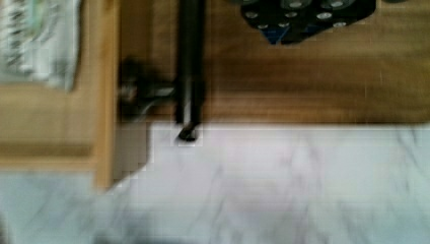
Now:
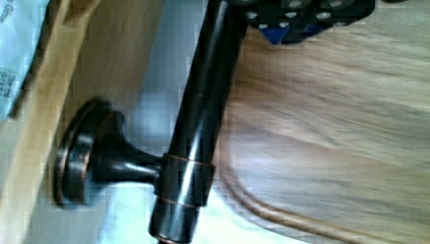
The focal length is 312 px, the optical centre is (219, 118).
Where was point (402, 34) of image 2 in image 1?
out of view
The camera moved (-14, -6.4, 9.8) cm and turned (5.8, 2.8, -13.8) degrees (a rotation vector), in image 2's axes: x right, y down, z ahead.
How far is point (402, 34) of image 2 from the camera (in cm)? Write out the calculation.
Match in image 1: out of view, so can't triangulate
Depth ≈ 22.0 cm
